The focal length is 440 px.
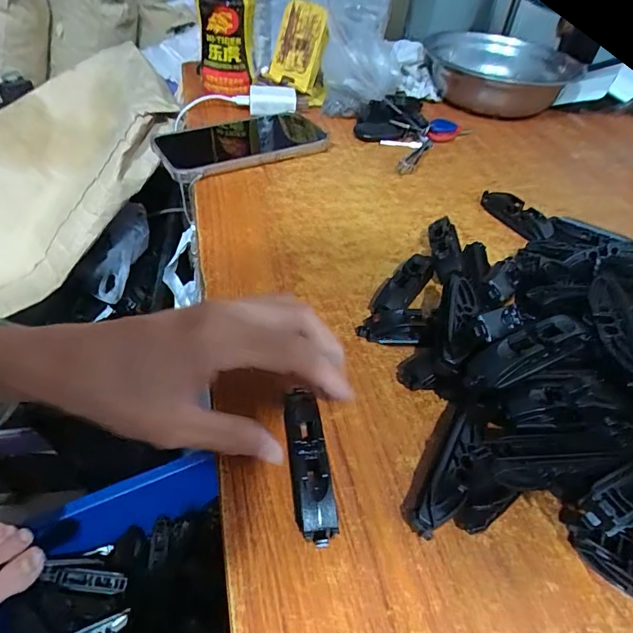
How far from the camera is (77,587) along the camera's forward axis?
1.562ft

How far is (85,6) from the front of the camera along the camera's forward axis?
3.561 feet

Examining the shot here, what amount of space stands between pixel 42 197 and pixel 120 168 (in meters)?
0.150

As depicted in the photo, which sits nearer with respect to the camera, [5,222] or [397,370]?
[397,370]

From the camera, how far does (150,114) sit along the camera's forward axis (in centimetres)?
63.3

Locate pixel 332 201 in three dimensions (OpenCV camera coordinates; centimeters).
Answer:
(1.5, -10.2, 39.3)

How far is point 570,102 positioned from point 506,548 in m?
0.573

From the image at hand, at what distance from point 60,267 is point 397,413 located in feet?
2.042

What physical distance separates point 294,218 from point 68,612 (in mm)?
470

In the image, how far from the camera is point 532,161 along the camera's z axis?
1.579 ft

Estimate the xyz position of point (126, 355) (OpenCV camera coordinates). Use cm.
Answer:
(-8.1, 1.6, 18.7)

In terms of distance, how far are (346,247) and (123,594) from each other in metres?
0.446

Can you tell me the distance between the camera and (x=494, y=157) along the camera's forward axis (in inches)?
19.21

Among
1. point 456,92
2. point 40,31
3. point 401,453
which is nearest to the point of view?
point 401,453

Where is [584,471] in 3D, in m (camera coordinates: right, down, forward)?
(0.118, 0.069, 0.195)

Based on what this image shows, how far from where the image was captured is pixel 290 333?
0.201 meters

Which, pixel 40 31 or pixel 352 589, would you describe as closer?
pixel 352 589

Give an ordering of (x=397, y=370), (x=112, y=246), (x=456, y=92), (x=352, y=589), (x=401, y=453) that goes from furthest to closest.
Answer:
(x=112, y=246) > (x=456, y=92) > (x=397, y=370) > (x=401, y=453) > (x=352, y=589)

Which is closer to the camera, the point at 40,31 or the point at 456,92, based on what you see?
the point at 456,92

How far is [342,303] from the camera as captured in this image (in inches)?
12.10

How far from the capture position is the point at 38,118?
26.78 inches

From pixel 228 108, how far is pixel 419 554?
50.6 cm

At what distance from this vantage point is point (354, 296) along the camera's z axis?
0.313m
